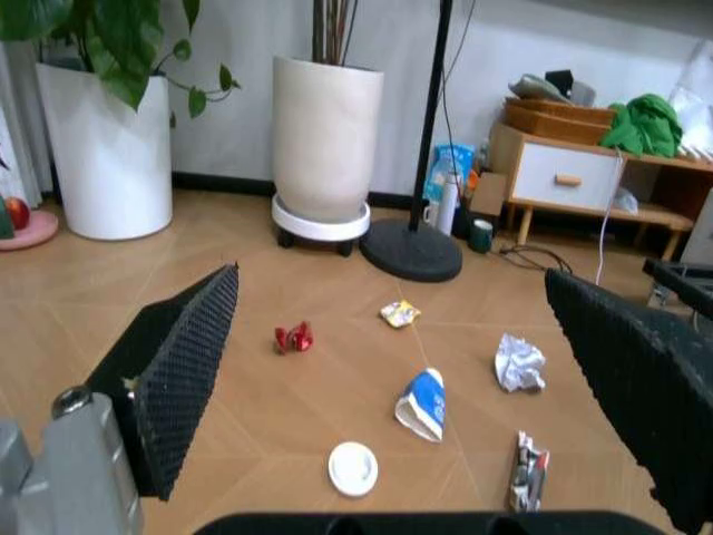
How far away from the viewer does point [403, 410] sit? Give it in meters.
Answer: Roughly 0.784 m from the viewpoint.
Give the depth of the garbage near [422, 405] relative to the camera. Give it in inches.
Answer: I'd estimate 30.4 in.
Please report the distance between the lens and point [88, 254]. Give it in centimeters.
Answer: About 114.2 cm from the camera.
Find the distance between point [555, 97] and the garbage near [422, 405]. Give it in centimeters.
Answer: Roughly 128.1 cm in a straight line.
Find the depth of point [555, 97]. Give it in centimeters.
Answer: 150.7 cm from the camera.
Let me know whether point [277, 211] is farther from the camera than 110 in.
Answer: nope
